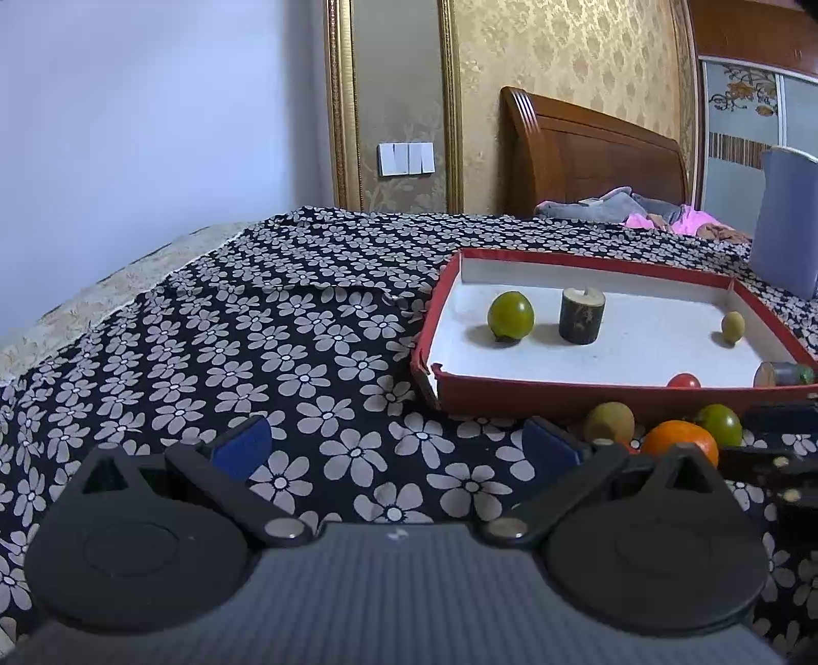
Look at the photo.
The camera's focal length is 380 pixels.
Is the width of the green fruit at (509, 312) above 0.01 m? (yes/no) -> Yes.
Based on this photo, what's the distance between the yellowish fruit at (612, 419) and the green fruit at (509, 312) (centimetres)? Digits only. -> 11.6
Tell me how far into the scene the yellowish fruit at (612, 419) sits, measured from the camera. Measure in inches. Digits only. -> 6.3
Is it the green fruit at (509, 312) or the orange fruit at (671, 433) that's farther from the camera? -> green fruit
